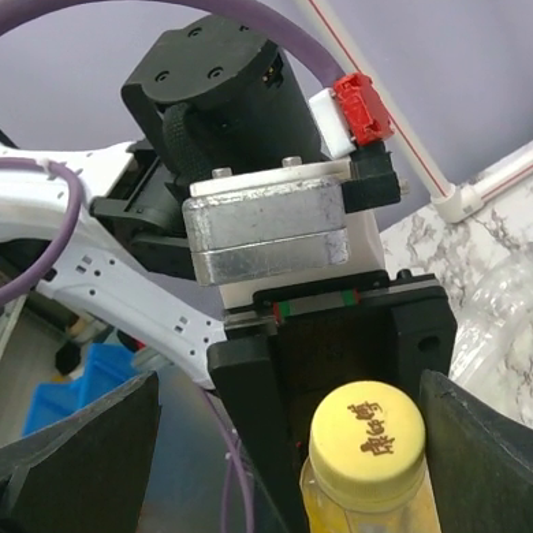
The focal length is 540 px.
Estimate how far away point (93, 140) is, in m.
0.668
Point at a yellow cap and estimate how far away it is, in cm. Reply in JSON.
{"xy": [368, 427], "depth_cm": 13.6}
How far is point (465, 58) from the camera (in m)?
0.650
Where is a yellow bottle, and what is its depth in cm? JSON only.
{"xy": [368, 500], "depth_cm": 13.6}
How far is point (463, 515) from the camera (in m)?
0.102
